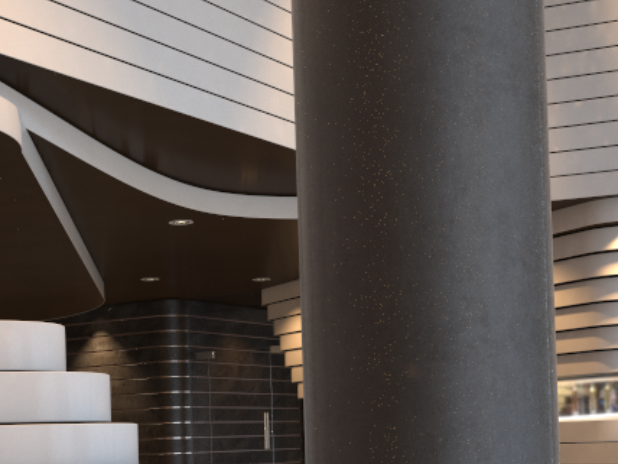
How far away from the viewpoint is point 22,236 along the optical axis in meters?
9.14

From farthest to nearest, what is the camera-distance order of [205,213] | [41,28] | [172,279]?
[172,279], [205,213], [41,28]

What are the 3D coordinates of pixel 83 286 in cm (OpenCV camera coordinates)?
(-216, 51, 1213)

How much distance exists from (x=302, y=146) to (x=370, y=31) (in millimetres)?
198

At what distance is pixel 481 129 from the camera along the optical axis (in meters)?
1.83

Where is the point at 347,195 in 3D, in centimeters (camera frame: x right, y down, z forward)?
(5, -5, 185)

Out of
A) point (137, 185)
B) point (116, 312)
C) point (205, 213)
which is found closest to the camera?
point (137, 185)

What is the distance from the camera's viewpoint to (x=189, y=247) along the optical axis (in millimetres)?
11217

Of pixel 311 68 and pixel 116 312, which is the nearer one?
pixel 311 68

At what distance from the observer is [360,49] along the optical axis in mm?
1864

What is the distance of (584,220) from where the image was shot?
9925mm

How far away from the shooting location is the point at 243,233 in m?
10.6

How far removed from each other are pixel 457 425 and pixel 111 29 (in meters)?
5.49

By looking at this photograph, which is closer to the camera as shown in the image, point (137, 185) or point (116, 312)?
point (137, 185)

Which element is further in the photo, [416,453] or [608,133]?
[608,133]

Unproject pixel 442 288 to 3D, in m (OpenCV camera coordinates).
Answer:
(0.18, 0.08, 1.79)

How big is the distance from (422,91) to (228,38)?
621 cm

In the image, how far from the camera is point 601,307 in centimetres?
1014

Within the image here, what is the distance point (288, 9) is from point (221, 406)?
23.3 ft

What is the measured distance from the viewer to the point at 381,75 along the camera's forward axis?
1844 mm

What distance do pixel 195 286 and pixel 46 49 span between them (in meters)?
7.67

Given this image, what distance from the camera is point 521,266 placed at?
6.02ft

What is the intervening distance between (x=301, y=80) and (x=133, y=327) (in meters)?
13.3
